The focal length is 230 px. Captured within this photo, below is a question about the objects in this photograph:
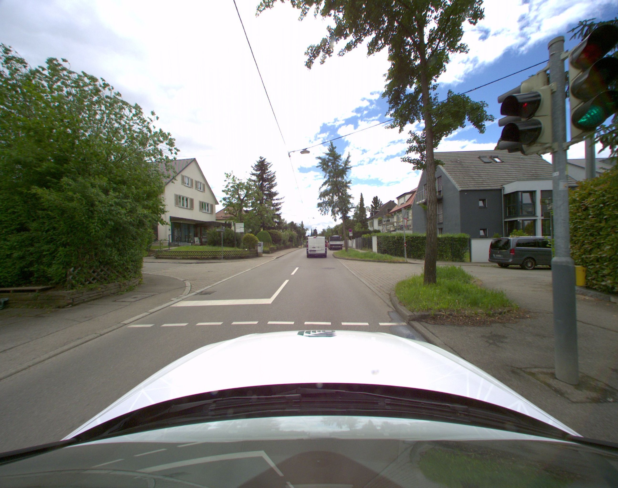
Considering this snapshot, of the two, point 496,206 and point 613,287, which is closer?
point 613,287

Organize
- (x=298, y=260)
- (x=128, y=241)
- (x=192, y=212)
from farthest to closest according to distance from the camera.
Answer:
(x=192, y=212) → (x=298, y=260) → (x=128, y=241)

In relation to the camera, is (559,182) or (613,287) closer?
(559,182)

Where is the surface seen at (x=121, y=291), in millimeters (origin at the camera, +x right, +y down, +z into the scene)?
(-5633, 1412, 6781)

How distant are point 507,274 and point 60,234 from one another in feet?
53.7

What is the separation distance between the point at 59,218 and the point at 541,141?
9.21 meters

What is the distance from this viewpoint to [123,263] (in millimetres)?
7070

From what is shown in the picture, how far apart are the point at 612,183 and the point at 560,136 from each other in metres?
2.96

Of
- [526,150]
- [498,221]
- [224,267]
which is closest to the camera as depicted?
[526,150]

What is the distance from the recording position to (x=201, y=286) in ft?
27.2

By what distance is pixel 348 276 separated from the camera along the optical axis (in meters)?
9.76

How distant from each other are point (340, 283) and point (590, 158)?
10486mm

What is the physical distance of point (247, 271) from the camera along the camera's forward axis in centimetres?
1246

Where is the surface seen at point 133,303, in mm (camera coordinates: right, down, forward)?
(-4528, 1514, 5814)

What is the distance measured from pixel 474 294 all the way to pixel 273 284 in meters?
5.91

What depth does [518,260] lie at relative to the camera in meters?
13.1

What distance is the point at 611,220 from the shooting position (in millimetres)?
4644

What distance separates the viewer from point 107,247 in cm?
623

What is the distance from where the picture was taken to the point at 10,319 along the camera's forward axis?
460 cm

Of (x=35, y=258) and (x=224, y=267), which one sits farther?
(x=224, y=267)

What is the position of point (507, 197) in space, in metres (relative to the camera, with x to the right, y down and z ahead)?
(18.00, -4.08, 21.41)

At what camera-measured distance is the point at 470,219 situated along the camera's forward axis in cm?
2155

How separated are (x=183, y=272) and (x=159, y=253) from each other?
4447 mm
